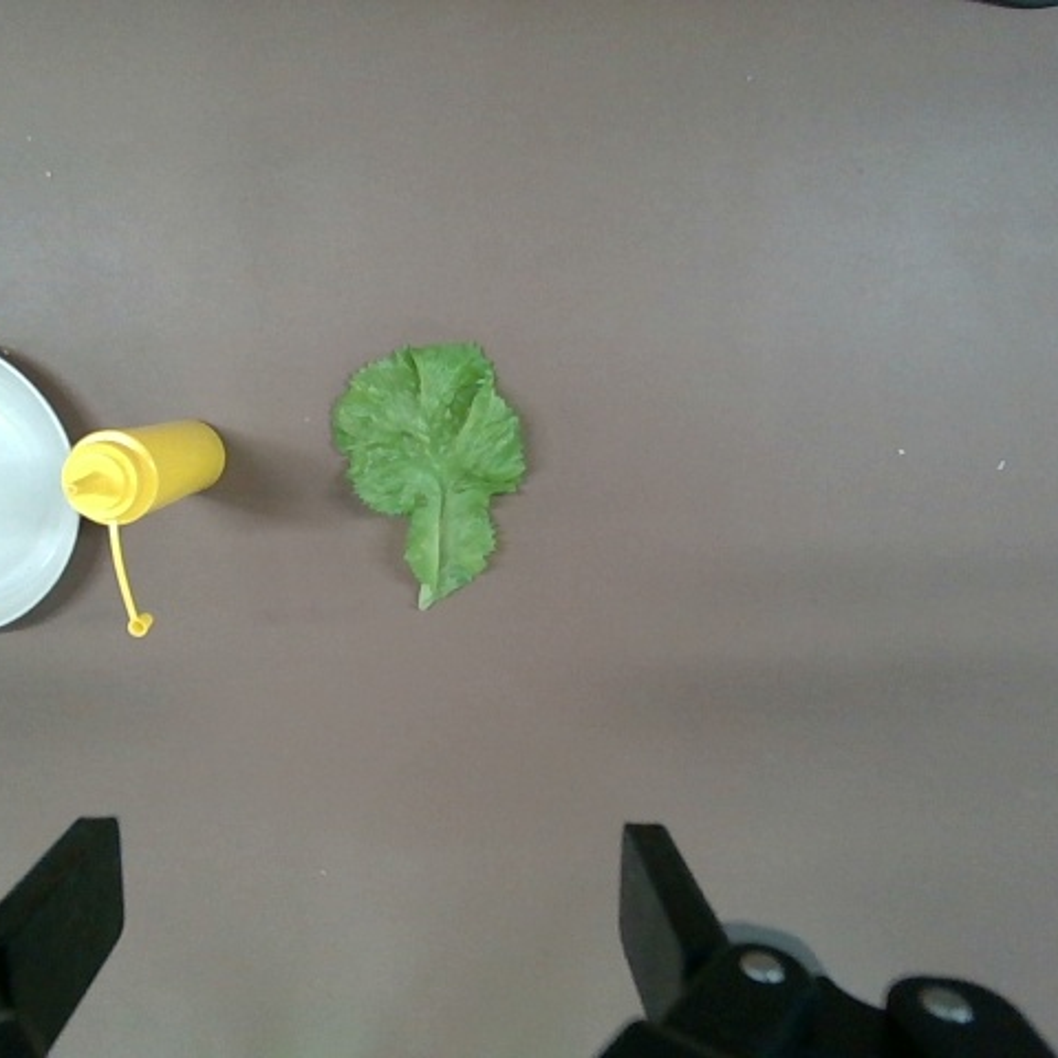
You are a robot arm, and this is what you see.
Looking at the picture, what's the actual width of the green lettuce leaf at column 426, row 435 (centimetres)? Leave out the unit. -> 10.8
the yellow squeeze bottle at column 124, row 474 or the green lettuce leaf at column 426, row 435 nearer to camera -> yellow squeeze bottle
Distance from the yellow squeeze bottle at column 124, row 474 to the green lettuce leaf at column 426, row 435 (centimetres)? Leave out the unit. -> 19.4
